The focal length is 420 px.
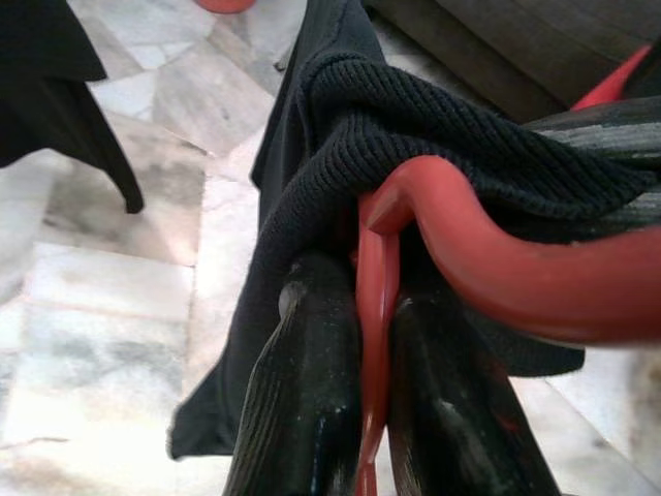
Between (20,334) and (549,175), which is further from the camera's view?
(20,334)

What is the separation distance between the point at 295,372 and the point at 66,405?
0.832m

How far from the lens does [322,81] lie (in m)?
0.086

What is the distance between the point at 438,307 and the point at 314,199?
3.3 cm

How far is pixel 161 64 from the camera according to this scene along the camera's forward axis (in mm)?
1079

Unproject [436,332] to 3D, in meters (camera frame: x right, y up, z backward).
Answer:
(0.015, -0.013, -0.063)

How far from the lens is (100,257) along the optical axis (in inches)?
32.73

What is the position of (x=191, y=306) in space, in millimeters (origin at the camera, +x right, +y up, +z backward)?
(-279, -112, -813)

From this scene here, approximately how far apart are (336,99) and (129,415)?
31.10 inches

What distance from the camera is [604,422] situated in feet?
2.715

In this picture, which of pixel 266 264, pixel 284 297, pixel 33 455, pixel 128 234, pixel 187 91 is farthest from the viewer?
pixel 187 91

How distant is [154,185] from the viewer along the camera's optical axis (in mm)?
918

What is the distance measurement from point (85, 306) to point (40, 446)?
23.8 centimetres

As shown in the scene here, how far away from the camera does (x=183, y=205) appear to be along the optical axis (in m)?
0.907

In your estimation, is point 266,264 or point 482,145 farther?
point 266,264

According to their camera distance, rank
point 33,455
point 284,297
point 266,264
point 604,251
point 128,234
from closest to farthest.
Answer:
point 604,251
point 284,297
point 266,264
point 33,455
point 128,234

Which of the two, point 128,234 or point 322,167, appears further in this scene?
point 128,234

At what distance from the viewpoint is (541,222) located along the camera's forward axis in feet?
0.219

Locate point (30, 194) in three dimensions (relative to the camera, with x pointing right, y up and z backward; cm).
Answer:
(-63.7, 11.3, -87.1)

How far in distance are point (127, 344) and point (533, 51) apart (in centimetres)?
99.8

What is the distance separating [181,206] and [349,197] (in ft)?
2.941

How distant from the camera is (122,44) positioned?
42.89 inches

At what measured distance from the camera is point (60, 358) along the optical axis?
740 millimetres
